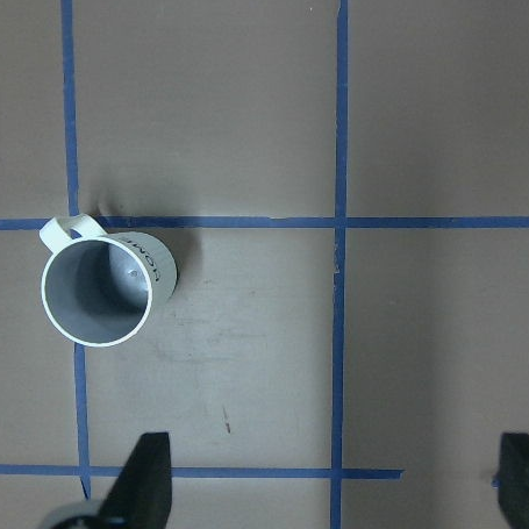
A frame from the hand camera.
the cup at (104, 284) L/R	left
distance camera to the cup at (104, 284) (centimeters)	49.5
